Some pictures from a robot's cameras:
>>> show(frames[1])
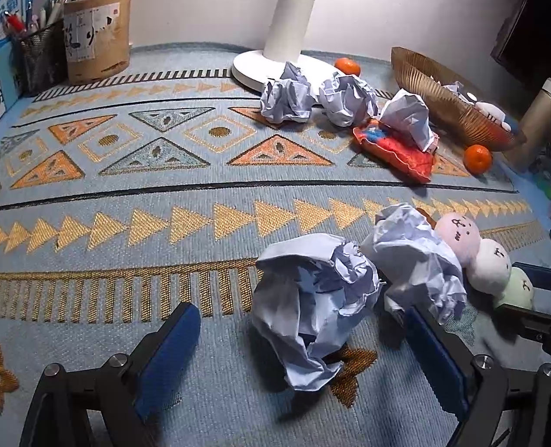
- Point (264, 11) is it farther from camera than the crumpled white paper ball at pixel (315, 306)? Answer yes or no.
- yes
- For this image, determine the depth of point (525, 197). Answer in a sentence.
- From the viewpoint of this photo, point (525, 197) is 291mm away.
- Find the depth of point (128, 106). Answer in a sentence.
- Relative to the camera, point (128, 106) sits at a depth of 227mm.
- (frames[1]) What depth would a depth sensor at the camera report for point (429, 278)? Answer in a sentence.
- From the lens, point (429, 278) is about 110mm away.
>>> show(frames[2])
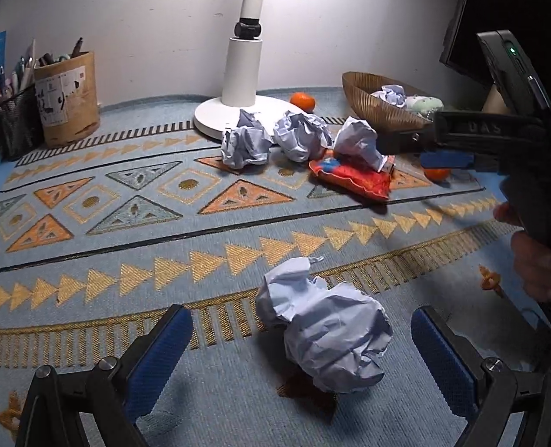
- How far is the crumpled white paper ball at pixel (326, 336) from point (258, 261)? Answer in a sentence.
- The 3D distance between the crumpled white paper ball at pixel (326, 336) and point (258, 261) comes to 93mm.
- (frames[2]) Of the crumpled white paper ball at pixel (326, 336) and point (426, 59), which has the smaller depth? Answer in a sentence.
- Out of the crumpled white paper ball at pixel (326, 336) and point (426, 59), closest to the camera is the crumpled white paper ball at pixel (326, 336).
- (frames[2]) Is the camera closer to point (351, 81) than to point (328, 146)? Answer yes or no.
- no
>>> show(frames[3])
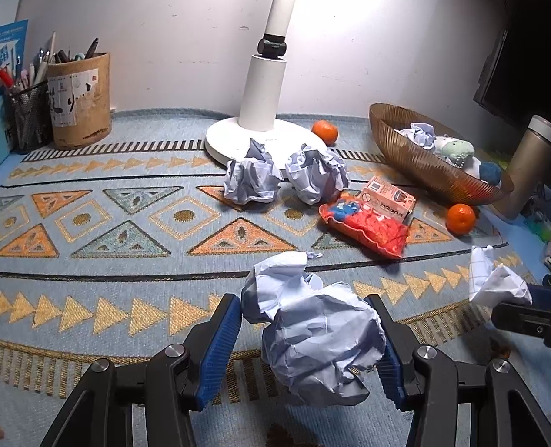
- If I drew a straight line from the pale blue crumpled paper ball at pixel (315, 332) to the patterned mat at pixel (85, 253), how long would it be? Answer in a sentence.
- The pale blue crumpled paper ball at pixel (315, 332) and the patterned mat at pixel (85, 253) are 187mm apart.
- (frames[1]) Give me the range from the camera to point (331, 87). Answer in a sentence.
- The camera sees point (331, 87) at a depth of 231mm.
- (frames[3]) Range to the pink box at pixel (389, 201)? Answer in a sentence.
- Measured from the camera, the pink box at pixel (389, 201) is 267mm away.
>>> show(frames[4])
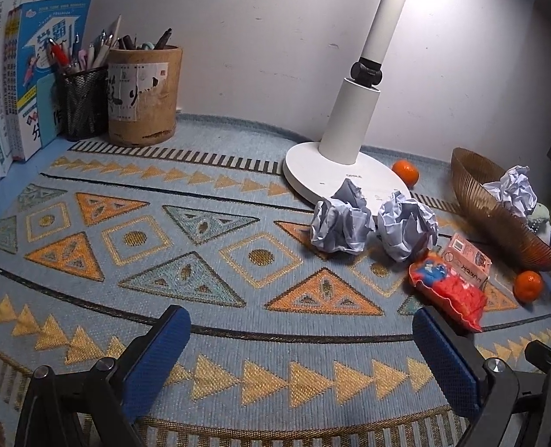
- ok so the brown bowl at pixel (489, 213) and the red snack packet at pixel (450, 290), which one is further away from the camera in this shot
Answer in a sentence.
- Between the red snack packet at pixel (450, 290) and the brown bowl at pixel (489, 213), the one that lies farther from the camera is the brown bowl.
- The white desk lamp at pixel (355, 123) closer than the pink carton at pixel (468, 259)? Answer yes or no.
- no
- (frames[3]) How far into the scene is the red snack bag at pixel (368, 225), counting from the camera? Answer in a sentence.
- By my estimate, the red snack bag at pixel (368, 225) is 226mm from the camera.
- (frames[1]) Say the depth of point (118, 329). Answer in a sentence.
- Point (118, 329) is at a depth of 110mm.
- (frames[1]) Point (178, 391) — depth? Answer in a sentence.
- The z-distance from the camera to point (178, 391) is 99mm.
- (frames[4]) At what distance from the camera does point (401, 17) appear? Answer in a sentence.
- The scene depth at point (401, 17) is 254mm.
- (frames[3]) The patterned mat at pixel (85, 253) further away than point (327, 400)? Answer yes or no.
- yes
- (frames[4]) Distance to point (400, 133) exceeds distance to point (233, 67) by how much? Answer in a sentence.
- With point (233, 67) set to zero depth, point (400, 133) sits at 52mm.
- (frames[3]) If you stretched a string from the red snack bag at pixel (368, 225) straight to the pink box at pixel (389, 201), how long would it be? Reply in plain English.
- Straight-line distance, the red snack bag at pixel (368, 225) to the pink box at pixel (389, 201): 64mm.
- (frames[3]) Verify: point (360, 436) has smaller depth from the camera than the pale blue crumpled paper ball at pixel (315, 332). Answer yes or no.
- no
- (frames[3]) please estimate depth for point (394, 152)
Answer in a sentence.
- The distance between the lens and point (394, 152) is 316mm.
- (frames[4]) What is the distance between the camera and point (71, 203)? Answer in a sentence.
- Point (71, 203) lies at roughly 200mm from the camera.
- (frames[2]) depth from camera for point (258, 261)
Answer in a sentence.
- Measured from the camera, point (258, 261) is 189mm away.
